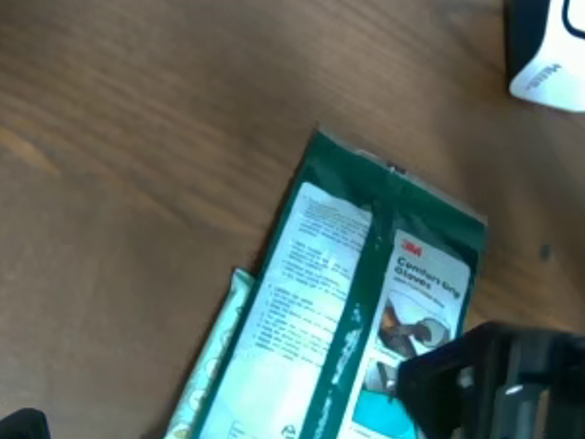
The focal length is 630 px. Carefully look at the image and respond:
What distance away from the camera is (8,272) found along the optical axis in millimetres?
350

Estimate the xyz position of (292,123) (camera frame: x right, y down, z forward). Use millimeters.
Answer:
(0, -66, 434)

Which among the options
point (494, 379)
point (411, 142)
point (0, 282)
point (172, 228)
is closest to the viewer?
point (494, 379)

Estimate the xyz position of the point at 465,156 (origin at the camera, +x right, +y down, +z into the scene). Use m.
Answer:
(0.131, -0.048, 0.475)

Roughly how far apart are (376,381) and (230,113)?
195 millimetres

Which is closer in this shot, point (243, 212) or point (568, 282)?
point (243, 212)

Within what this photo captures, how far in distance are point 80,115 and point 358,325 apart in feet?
0.688

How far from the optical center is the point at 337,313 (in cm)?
37.2

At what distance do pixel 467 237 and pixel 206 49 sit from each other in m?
0.221

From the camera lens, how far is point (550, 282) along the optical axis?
0.471m

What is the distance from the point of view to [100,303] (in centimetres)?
36.1

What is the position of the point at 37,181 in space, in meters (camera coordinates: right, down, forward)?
(-0.147, -0.022, 0.368)

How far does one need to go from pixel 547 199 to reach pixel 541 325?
3.99 inches

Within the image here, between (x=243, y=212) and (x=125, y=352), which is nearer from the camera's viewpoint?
(x=125, y=352)

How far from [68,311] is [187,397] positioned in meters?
0.082

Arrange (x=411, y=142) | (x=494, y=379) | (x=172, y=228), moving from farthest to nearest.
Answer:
(x=411, y=142)
(x=172, y=228)
(x=494, y=379)

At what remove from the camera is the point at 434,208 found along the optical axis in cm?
44.1

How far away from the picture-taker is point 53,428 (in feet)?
1.105

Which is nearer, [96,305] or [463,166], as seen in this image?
[96,305]

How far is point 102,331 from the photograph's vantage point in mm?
358

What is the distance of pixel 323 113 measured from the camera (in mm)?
443

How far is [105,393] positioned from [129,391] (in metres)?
0.012

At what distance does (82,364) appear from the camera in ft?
1.148
